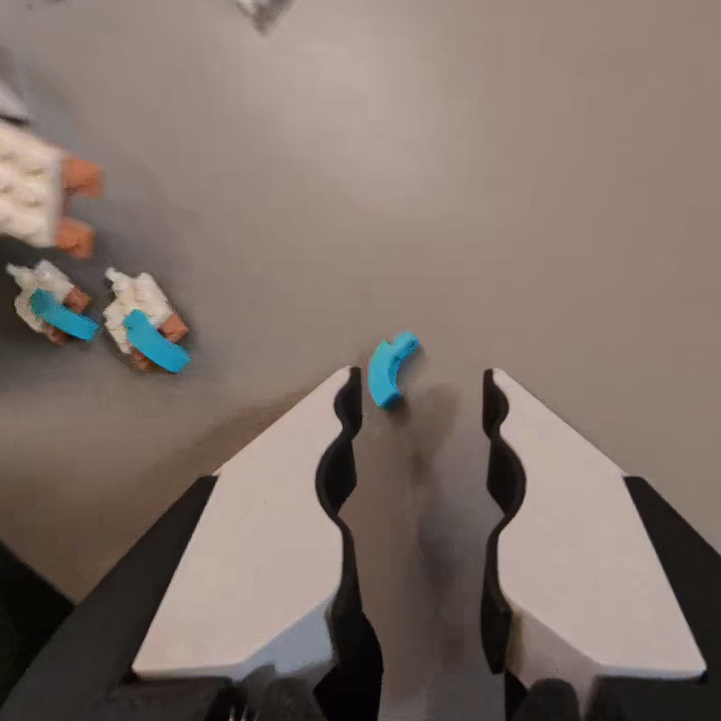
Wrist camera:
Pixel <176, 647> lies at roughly 6.5 cm from the camera.
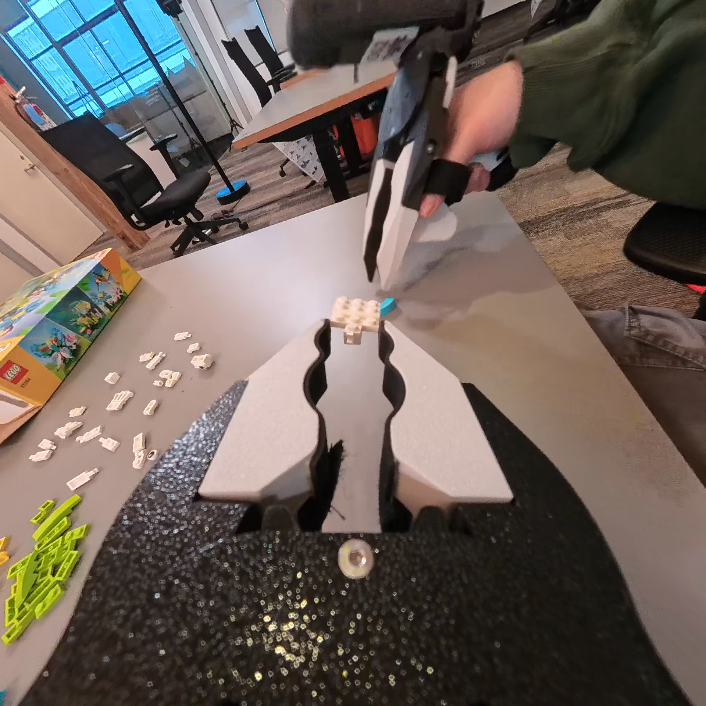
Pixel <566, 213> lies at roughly 132.6 cm from the camera.
